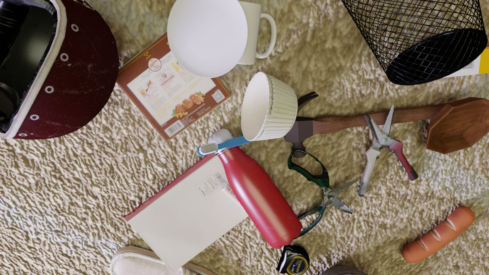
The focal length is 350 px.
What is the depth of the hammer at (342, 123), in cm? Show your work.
Edges: (289, 142), (444, 105)
Real span parallel to the image plane: about 28.9 cm
Apparent span = sqrt((444 - 289)^2 + (142 - 105)^2) = 159 px
Depth = focal length * real span / apparent span = 350 * 28.9 / 159 = 63.6 cm
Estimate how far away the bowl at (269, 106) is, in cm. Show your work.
Edges: (262, 72), (262, 140)
Real span parallel to the image plane: about 11.4 cm
Apparent span = 140 - 72 = 68 px
Depth = focal length * real span / apparent span = 350 * 11.4 / 68 = 58.7 cm
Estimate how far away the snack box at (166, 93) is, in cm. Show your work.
Edges: (143, 49), (200, 117)
Real span parallel to the image plane: about 15.2 cm
Apparent span = sqrt((200 - 143)^2 + (117 - 49)^2) = 89 px
Depth = focal length * real span / apparent span = 350 * 15.2 / 89 = 59.8 cm
